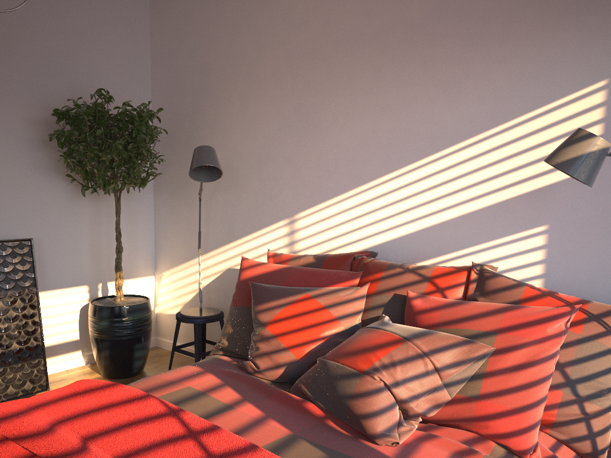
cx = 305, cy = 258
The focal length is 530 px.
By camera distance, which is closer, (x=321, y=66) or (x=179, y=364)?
(x=321, y=66)

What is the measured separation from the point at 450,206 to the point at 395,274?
1.57ft

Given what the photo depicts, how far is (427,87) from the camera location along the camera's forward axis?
2.80 meters

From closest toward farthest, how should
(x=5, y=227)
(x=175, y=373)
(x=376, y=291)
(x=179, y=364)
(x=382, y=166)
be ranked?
1. (x=175, y=373)
2. (x=376, y=291)
3. (x=382, y=166)
4. (x=5, y=227)
5. (x=179, y=364)

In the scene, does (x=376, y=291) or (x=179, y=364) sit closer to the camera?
(x=376, y=291)

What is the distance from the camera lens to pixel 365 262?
2859 millimetres

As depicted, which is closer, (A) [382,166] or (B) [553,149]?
(B) [553,149]

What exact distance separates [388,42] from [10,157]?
99.6 inches

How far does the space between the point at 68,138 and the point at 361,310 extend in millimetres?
2152

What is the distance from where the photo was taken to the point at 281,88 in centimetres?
342

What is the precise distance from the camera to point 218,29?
3729 mm

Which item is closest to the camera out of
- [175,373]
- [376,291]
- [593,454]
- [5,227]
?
[593,454]

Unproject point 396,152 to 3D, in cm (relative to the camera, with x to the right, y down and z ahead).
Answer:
(51, -59, 295)

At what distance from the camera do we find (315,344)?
2.41 metres

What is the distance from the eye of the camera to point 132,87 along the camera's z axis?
414 centimetres

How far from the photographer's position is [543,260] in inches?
99.0

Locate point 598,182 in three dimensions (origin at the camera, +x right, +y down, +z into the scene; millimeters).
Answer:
(1299, -336, 2340)

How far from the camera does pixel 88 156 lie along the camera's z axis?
3.32m

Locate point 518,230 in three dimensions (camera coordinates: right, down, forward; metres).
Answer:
(1.04, -0.13, 2.57)

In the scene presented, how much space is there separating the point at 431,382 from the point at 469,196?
3.79ft

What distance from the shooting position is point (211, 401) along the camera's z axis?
6.75 feet

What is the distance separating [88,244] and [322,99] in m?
2.08

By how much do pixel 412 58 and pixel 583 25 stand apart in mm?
829
